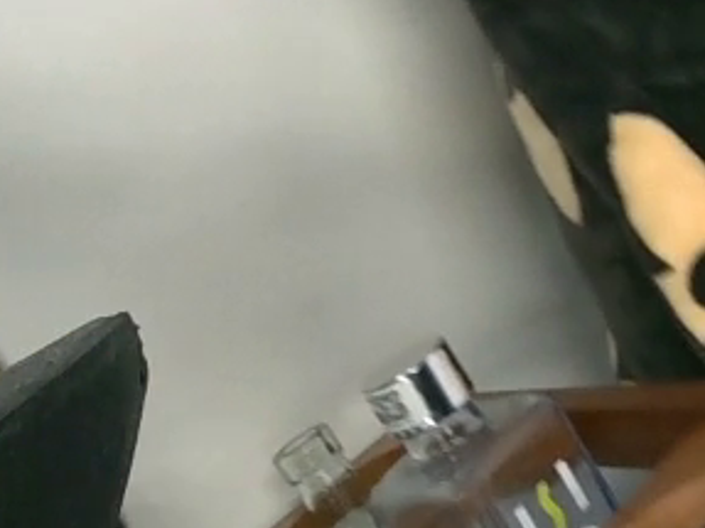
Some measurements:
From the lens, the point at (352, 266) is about 0.560 m away.
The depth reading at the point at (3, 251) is 0.488 m.
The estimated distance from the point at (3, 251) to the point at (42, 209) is 0.025 m.
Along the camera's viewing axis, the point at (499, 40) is 0.461 m out.
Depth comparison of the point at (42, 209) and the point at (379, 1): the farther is the point at (379, 1).
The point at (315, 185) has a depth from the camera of 0.557 m.
